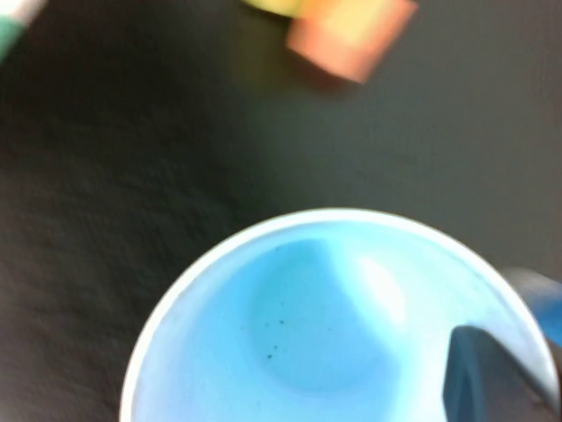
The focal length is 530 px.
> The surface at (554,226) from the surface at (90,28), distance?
around 31.9 cm
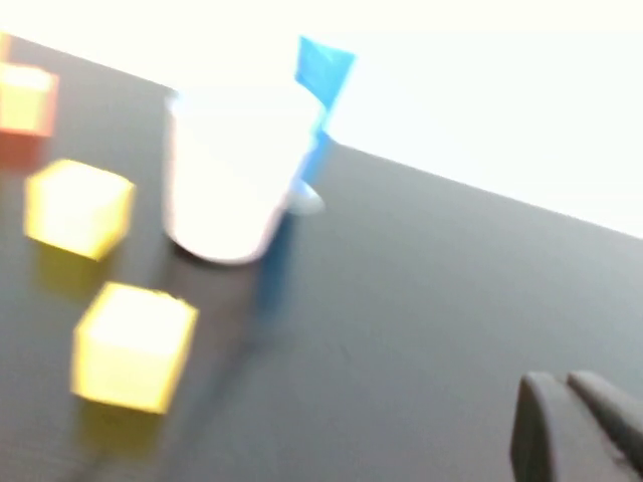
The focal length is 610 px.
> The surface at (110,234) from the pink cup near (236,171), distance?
around 8.7 cm
